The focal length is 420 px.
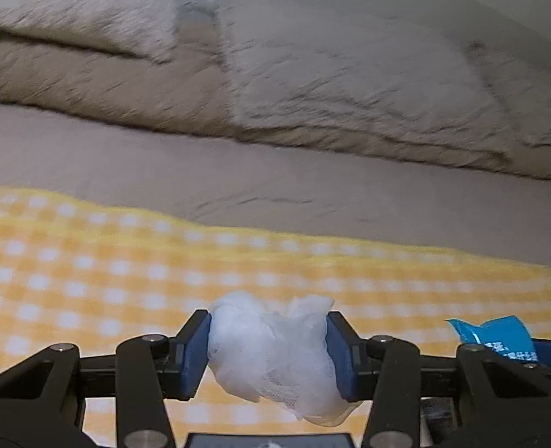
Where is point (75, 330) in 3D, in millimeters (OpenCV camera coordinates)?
(-177, 94, 331)

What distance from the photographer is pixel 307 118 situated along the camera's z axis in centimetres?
76.0

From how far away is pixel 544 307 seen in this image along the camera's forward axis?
0.524 meters

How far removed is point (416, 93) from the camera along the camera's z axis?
2.779 feet

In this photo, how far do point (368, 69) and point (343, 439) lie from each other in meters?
0.863

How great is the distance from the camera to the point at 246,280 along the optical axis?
44.7cm

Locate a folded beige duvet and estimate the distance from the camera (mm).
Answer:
[298, 78], 751 mm

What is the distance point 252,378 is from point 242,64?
70.4 centimetres

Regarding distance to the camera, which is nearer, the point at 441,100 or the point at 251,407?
the point at 251,407

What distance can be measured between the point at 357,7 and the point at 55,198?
0.948 meters

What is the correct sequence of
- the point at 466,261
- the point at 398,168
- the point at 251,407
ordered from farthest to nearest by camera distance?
the point at 398,168
the point at 466,261
the point at 251,407

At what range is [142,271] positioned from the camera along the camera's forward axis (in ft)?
1.368

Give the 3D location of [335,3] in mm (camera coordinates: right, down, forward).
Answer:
(165, -602, 1014)

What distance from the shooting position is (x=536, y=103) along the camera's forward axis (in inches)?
38.31

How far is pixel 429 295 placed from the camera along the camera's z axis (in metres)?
0.492

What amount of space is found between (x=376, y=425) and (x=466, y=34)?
4.484 ft

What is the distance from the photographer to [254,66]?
74.0 cm

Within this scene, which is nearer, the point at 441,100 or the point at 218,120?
the point at 218,120
